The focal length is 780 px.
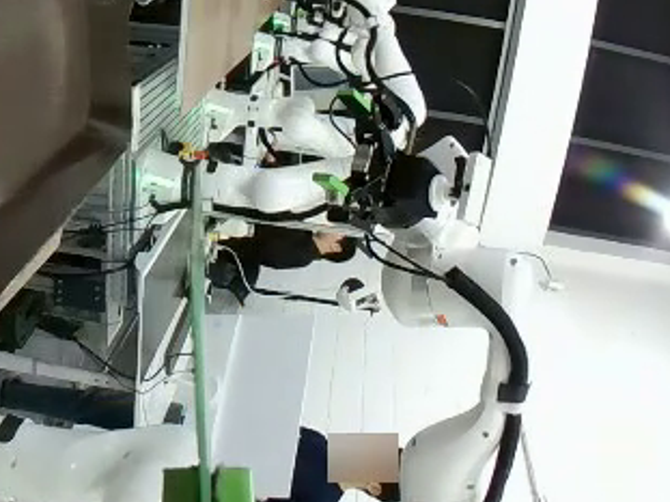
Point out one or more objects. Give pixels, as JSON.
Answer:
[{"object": "PCB", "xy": [199, 330]}]

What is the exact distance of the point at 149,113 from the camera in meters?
1.902

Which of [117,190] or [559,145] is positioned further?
[559,145]

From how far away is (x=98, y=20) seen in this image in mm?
492

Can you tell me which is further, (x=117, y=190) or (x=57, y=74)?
(x=117, y=190)

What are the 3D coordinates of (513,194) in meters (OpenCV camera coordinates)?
(1.516, -0.470, 6.451)

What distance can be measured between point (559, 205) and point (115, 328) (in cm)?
520.4

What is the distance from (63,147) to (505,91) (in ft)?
19.664

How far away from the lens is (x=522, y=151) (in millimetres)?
6299

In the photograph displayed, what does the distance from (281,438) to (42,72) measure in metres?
1.935

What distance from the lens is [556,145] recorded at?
20.502 ft

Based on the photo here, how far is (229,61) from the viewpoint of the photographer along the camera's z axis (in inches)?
89.43

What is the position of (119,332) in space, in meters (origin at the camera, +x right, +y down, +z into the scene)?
(-0.572, 0.219, 2.012)

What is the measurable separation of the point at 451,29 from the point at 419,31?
26.0 centimetres

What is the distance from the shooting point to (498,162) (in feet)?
20.800

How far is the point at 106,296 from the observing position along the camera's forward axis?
2022 millimetres

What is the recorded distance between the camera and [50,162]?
1.522 ft

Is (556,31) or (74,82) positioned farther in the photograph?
(556,31)
